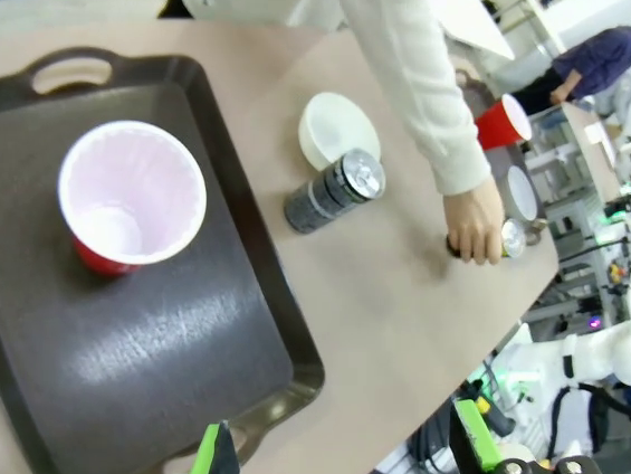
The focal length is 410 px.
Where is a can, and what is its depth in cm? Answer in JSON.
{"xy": [350, 182], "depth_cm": 36.1}
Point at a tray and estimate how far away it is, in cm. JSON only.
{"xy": [114, 371], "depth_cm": 29.7}
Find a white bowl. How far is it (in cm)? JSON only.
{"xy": [335, 126], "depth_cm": 46.5}
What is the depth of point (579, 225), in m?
2.15
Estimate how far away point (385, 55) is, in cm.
41.2
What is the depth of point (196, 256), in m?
0.37
